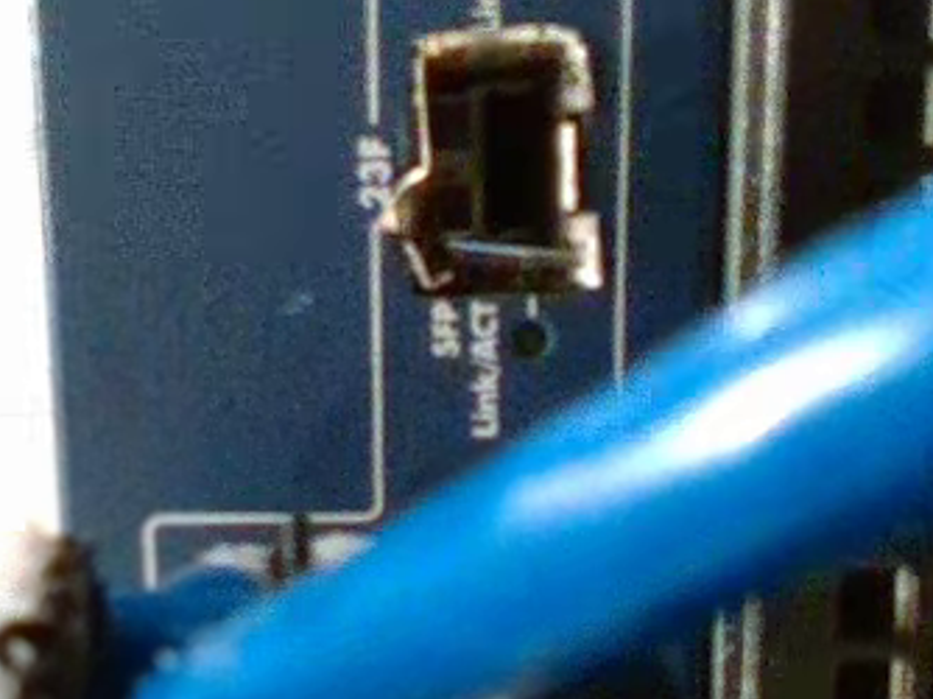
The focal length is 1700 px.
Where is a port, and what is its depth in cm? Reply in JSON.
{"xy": [487, 213], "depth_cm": 10.7}
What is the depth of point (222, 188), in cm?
10.9
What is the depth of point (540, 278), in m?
0.11
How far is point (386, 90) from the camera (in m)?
0.11
